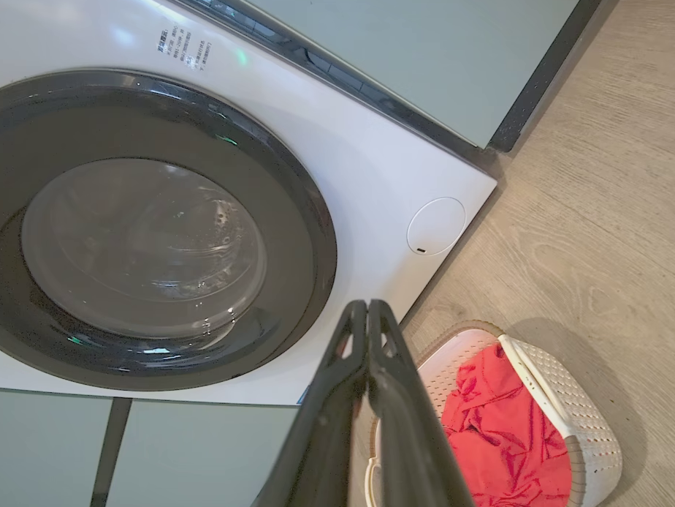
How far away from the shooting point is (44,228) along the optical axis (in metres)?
0.456

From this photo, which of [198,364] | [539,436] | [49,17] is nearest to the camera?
[49,17]

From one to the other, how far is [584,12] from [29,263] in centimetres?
83.1

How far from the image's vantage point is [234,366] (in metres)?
0.622

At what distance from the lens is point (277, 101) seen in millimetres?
431

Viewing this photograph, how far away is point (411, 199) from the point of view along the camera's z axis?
557mm

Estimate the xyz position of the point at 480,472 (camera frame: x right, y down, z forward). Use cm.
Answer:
(17.8, 27.4, 43.6)

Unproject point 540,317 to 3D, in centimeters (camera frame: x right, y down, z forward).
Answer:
(28.8, 9.1, 49.2)

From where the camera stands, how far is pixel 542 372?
34.2cm

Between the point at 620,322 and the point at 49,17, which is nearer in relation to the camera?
the point at 49,17

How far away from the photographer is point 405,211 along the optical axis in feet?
1.849

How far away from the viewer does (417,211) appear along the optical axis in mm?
572

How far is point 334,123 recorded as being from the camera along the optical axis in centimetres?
46.3

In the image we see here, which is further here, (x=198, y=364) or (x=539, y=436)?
(x=198, y=364)

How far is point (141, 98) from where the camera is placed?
369 mm

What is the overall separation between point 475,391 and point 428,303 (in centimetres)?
24.6

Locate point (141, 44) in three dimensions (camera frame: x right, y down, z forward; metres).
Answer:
(-0.200, -0.213, 0.372)

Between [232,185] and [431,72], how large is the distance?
0.985 feet

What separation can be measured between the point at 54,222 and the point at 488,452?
60.5cm

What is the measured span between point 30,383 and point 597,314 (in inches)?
32.22

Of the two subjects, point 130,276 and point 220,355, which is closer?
point 130,276

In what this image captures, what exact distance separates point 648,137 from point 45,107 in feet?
2.241

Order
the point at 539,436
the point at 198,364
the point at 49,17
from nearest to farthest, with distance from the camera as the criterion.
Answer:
the point at 49,17, the point at 539,436, the point at 198,364
